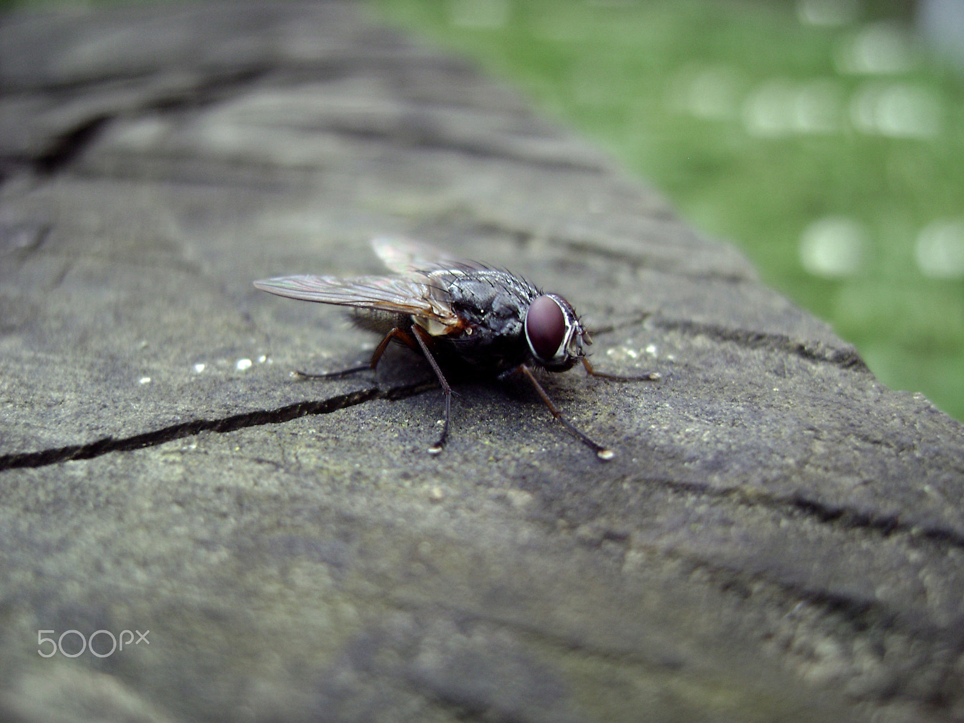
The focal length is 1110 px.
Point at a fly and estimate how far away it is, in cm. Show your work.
Pixel: (457, 322)
Endpoints: (255, 282), (654, 380)
Apparent size = √((654 - 255)² + (380 - 282)²) = 411 px
Actual size ≈ 1.0 cm
Distance = focal length · actual size / apparent size = 1110 · 1.0 / 411 = 2.7 cm
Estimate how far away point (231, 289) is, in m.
0.032
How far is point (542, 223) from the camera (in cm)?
3.7
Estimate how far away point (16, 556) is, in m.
0.022
